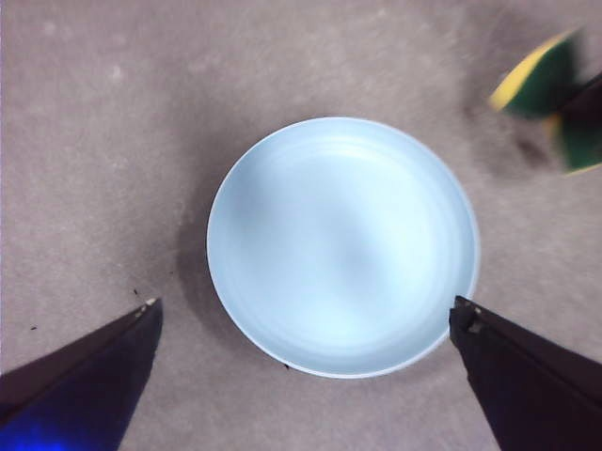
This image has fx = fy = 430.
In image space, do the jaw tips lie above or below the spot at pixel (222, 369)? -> above
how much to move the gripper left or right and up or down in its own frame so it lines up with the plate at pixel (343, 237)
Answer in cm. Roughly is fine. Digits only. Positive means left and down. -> (-3, 6)
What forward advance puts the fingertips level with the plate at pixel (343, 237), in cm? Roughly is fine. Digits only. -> 20
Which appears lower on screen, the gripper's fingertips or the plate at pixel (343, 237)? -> the gripper's fingertips
